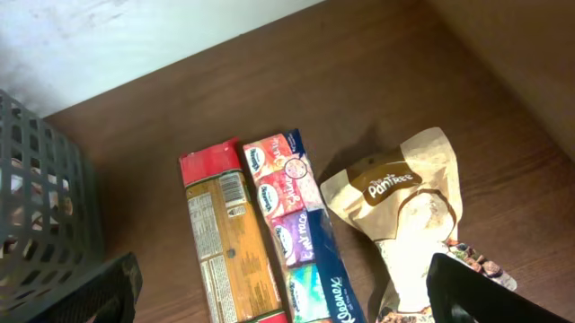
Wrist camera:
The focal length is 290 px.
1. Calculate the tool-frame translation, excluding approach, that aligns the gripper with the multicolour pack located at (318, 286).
right: 32 millimeters, down: 159 millimeters
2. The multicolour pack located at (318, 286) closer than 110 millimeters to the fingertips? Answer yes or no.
no
